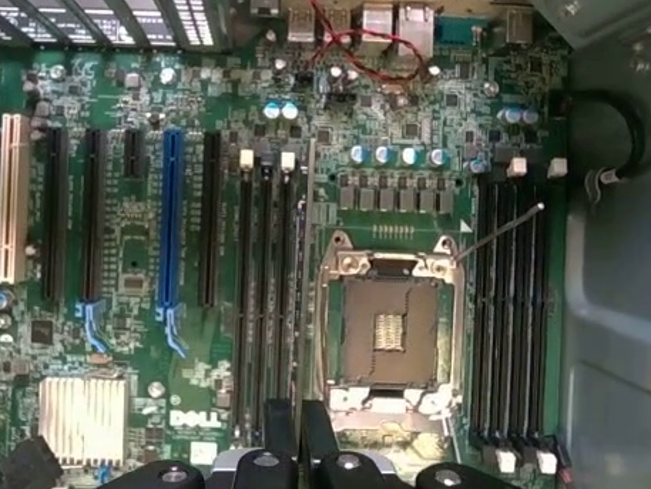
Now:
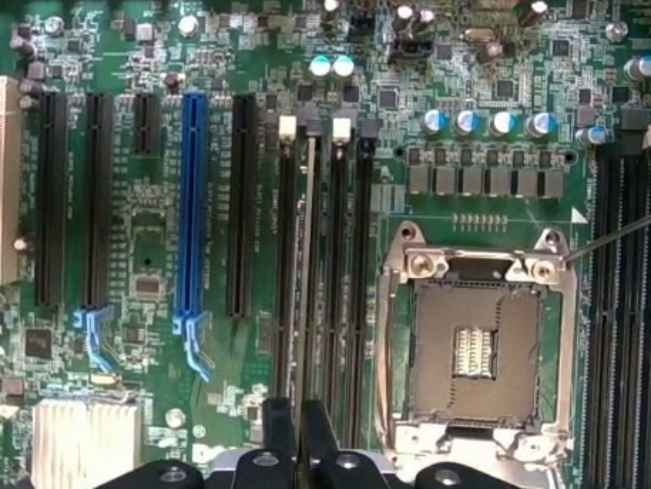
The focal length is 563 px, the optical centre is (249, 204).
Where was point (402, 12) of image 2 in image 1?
[334, 71]
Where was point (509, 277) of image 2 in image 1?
[415, 273]
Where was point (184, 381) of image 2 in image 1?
[163, 359]
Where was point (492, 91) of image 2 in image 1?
[402, 132]
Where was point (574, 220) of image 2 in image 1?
[463, 229]
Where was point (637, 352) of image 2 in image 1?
[507, 328]
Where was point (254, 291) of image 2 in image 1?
[220, 286]
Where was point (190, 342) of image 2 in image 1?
[169, 327]
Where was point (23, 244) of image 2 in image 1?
[33, 250]
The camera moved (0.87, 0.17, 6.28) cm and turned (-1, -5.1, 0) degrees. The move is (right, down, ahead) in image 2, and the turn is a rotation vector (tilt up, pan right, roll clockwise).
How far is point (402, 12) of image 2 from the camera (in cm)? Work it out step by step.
Same point in image 1: (334, 71)
Lens distortion: small
Corrected for the turn = (334, 71) rotated by (1, 5.1, 0) degrees = (387, 58)
Shift in y = 58 - 12 = 46 px
Pixels from centre = 58 - 204 = -146 px
Depth = (focal length * move down - pixels from centre * move ahead) / shift = (563 * 0.17 - (-146) * 6.28) / 46 = (95.71 - (-916.88)) / 46 = 1012.59 / 46 = 22.0 cm
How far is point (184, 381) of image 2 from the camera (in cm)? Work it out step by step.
Same point in image 1: (163, 359)
Lens distortion: small
Corrected for the turn = (163, 359) rotated by (1, 5.1, 0) degrees = (214, 347)
Shift in y = 347 - 381 = -34 px
Pixels from centre = 347 - 204 = 143 px
Depth = (focal length * move down - pixels from centre * move ahead) / shift = (563 * 0.17 - 143 * 6.28) / (-34) = (95.71 - 898.04) / (-34) = -802.33 / (-34) = 23.6 cm
